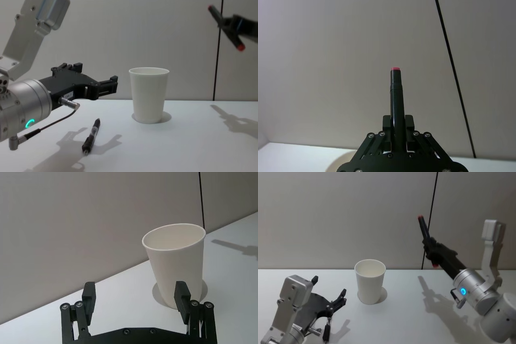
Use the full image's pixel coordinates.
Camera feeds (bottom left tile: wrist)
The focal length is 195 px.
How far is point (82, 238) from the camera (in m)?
0.38
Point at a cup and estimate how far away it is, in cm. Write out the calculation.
Position in the image: (176, 256)
Edges: (153, 273), (203, 255)
Size in the image = sqrt((203 - 153)**2 + (273 - 255)**2) = 53 px
Real size ~ 7.3 cm
Depth = focal length * real size / size in the image = 195 * 7.3 / 53 = 26.9 cm
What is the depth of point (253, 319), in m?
0.25
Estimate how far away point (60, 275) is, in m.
0.39
